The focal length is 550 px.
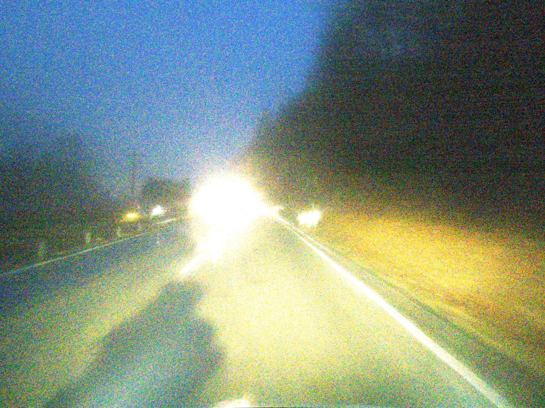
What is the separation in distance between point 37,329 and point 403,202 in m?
15.8

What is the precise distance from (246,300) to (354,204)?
71.3ft

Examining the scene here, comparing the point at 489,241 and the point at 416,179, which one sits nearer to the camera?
the point at 489,241

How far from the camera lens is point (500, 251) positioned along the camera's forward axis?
9426 mm

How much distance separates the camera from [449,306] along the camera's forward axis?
25.1 feet

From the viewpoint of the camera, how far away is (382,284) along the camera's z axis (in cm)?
1004

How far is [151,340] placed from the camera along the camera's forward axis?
6138mm

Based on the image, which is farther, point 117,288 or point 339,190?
point 339,190

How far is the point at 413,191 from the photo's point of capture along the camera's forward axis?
2133cm

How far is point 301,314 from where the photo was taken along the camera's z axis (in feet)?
25.0

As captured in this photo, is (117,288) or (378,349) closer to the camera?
(378,349)

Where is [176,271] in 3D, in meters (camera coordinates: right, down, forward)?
(-2.07, 1.39, 11.88)

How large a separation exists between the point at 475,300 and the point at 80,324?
5.58 m

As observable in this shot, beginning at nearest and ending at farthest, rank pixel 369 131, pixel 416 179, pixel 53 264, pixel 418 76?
pixel 53 264 → pixel 418 76 → pixel 416 179 → pixel 369 131

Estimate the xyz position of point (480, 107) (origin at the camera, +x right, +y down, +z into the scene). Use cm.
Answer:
(658, -291, 1738)

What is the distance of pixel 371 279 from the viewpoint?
35.8 ft

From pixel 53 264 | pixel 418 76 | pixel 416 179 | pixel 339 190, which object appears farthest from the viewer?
pixel 339 190

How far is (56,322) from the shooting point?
6902mm

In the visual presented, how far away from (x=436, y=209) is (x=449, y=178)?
4.33 meters

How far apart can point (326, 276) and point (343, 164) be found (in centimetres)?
2996

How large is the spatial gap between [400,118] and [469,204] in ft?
39.1

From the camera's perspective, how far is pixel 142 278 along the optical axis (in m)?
11.3

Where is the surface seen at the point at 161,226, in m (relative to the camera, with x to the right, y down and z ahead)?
(-6.57, 1.28, 32.55)
